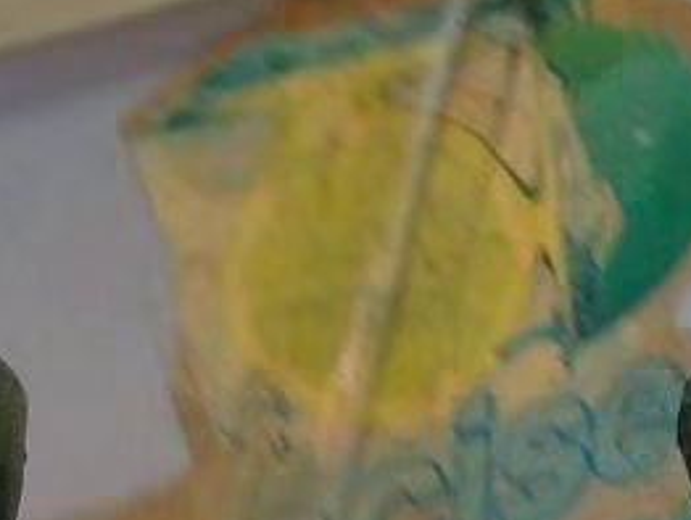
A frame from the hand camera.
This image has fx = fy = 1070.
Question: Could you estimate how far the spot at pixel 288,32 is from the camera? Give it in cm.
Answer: About 21.7 centimetres

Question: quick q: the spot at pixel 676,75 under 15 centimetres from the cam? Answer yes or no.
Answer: No

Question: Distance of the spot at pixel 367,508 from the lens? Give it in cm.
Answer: About 23.7 centimetres

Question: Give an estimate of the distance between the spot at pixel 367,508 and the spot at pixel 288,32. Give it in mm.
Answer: About 105 millimetres

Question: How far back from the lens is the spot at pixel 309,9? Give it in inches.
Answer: About 8.6 inches

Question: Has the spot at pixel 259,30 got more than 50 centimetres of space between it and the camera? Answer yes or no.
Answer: No

